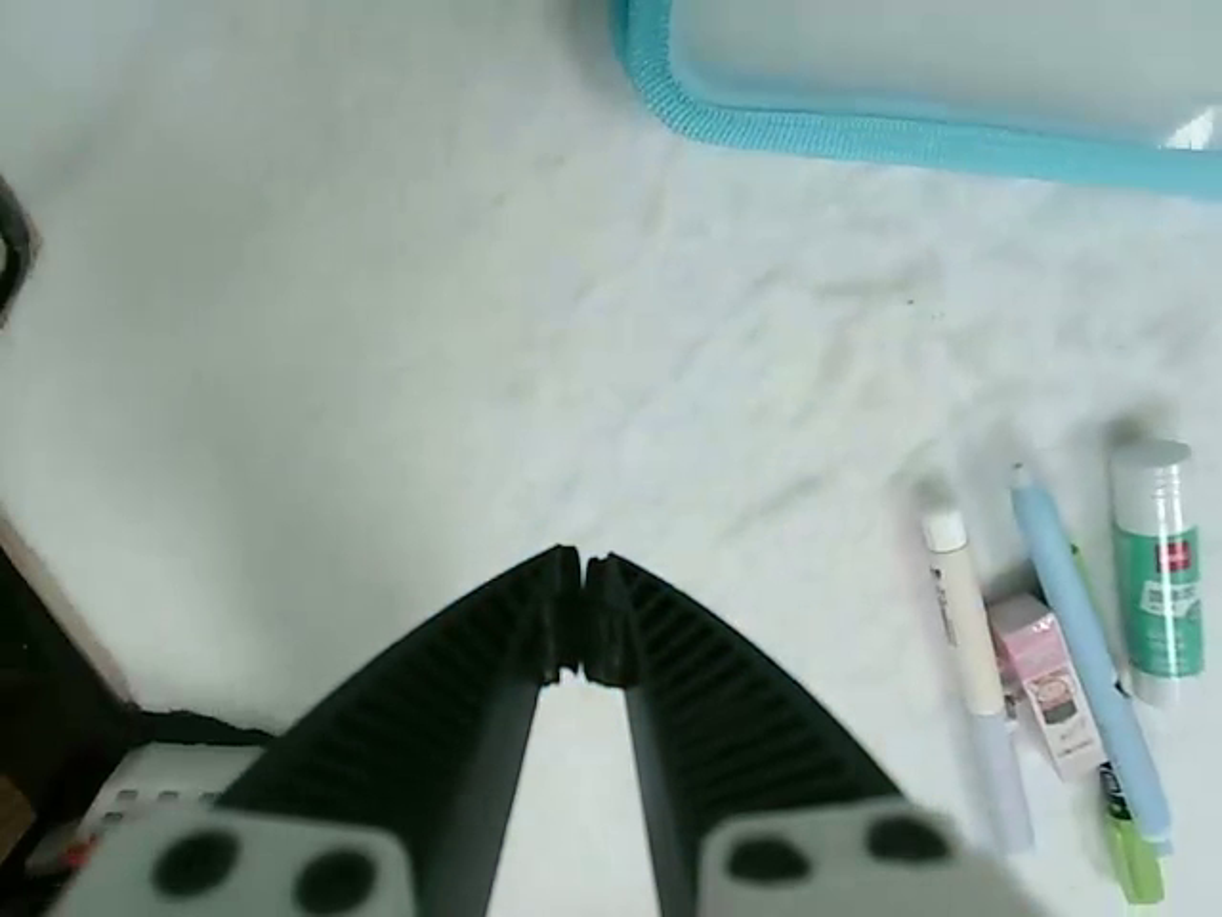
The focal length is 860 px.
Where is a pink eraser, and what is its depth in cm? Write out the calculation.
Location: (1041, 684)
Endpoints: (1021, 695), (1076, 675)
Apparent span = √((1076 - 1021)² + (695 - 675)²) = 59 px
Real span ≈ 1.8 cm
Distance = focal length × real span / apparent span = 860 × 1.8 / 59 = 26.2 cm
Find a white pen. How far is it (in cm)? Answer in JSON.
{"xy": [959, 640], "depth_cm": 25.1}
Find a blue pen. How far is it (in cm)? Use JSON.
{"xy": [1074, 640], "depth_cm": 25.3}
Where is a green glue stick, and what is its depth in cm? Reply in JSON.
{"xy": [1156, 575], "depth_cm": 24.5}
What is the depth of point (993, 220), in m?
0.222
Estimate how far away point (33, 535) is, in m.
0.237
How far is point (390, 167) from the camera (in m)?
0.212
